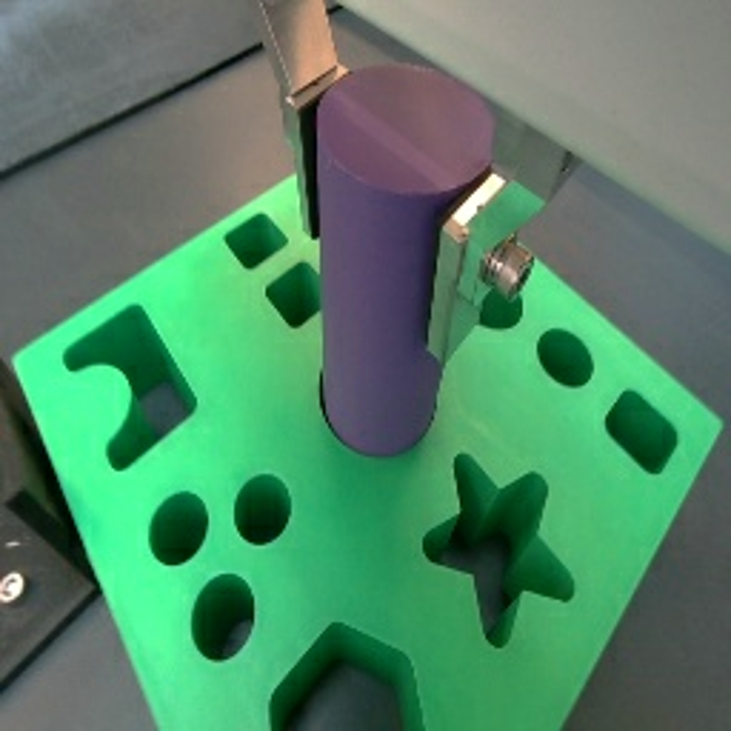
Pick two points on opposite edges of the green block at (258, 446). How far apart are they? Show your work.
Real span ≈ 25.2 cm
Endpoints: (49, 334), (610, 635)
Span in the image = √((610 - 49)² + (635 - 334)²) = 637 px
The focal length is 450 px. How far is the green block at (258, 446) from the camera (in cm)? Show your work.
Depth = focal length × real span / span in the image = 450 × 25.2 / 637 = 17.8 cm
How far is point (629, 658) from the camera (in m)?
0.198
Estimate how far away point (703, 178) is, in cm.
6.2
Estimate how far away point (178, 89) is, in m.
0.399
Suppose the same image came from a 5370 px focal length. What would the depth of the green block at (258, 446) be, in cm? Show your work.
Depth = focal length × real span / span in the image = 5370 × 25.2 / 637 = 212.4 cm
